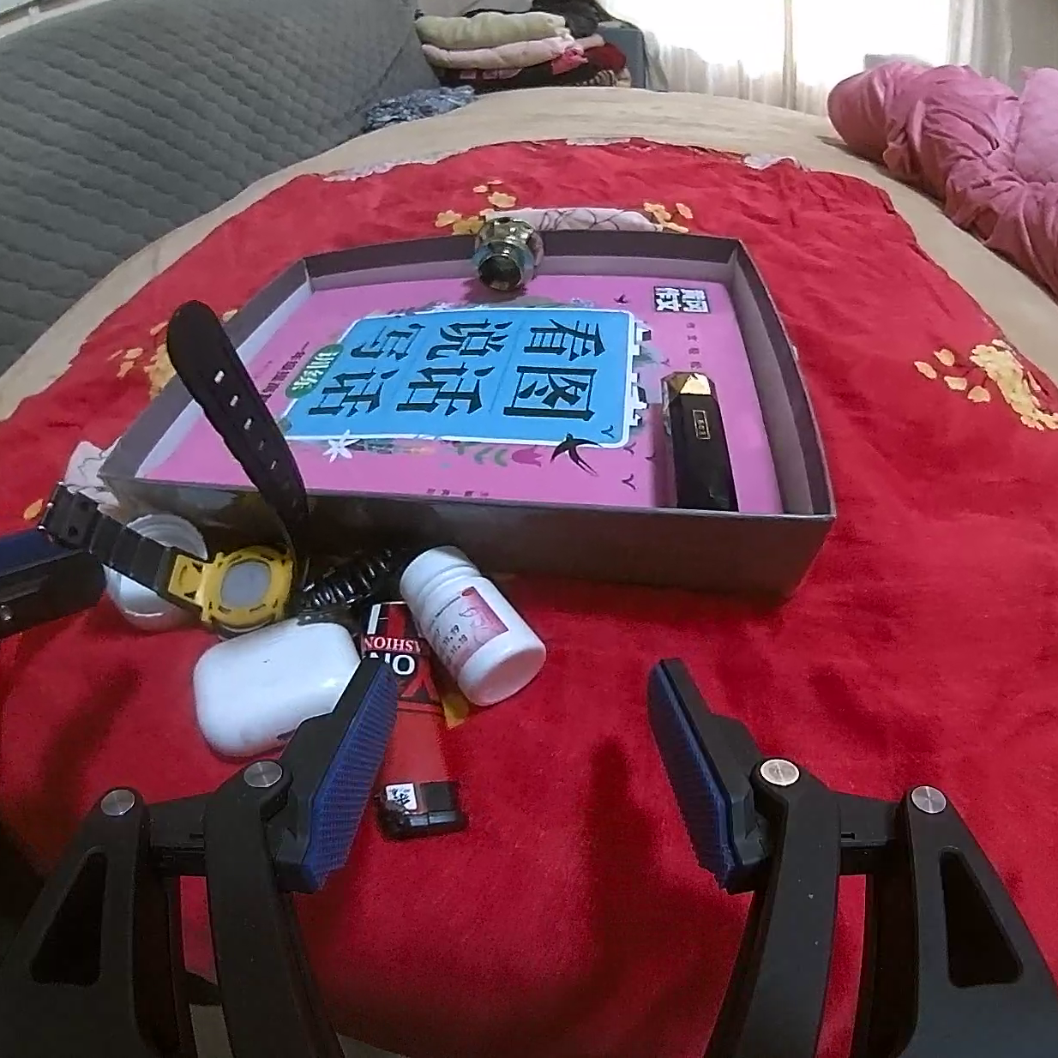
In image coordinates where x increases rightward, what sign, positive or negative, does the horizontal displacement from the red printed packet at 408,647 to the black-and-gold lighter have?
=> positive
In top-left-origin pixel coordinates, is the y of the small black card at 423,806 minus the y of the red printed packet at 408,647 positive or negative?
=> positive
Suppose the frame gets spun around a half turn. Would the black-and-gold lighter then be to the right or left of the spring?
=> left
After a pan to centre the spring that goes twice as far as needed, on which side of centre does the spring end up, right or left?
=> right
Trimming the image upward from its lower edge, which of the red printed packet at 408,647 or the metal knob is the first to be trimmed off?
=> the red printed packet
